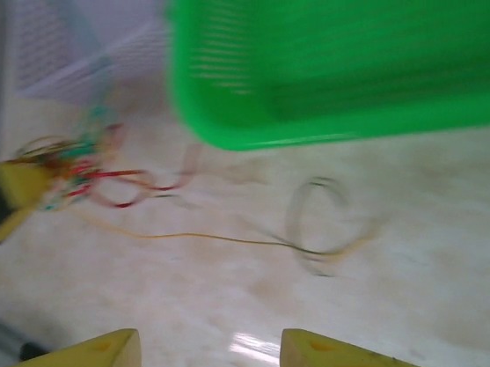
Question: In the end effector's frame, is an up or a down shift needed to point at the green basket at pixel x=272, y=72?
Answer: up

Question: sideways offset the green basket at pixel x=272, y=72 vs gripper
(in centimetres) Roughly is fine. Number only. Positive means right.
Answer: 6

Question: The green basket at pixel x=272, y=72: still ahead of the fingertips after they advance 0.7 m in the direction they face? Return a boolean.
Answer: false

